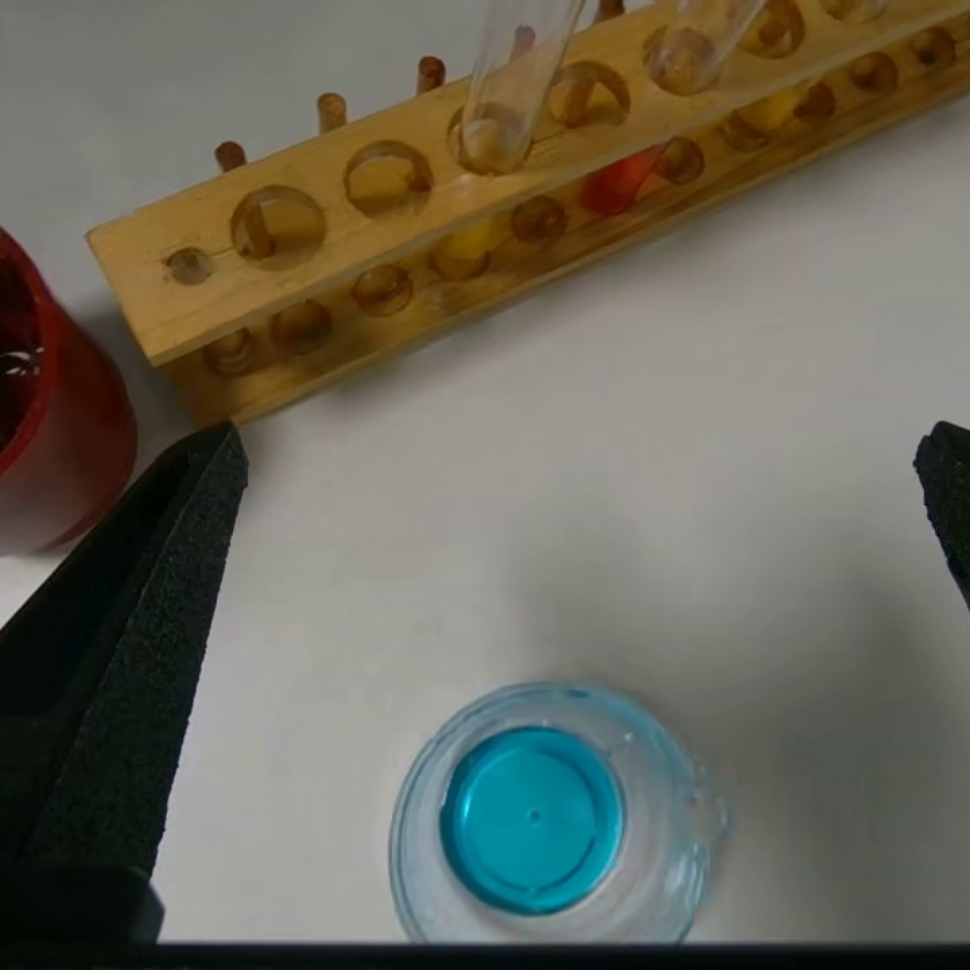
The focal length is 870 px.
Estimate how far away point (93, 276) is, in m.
0.292
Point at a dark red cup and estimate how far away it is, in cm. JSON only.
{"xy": [65, 431], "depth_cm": 21.0}
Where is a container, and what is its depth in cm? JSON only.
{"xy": [663, 809], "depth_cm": 28.0}
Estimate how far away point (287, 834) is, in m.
0.267
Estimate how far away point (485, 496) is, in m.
0.295
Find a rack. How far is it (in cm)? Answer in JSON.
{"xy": [340, 235], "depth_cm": 21.3}
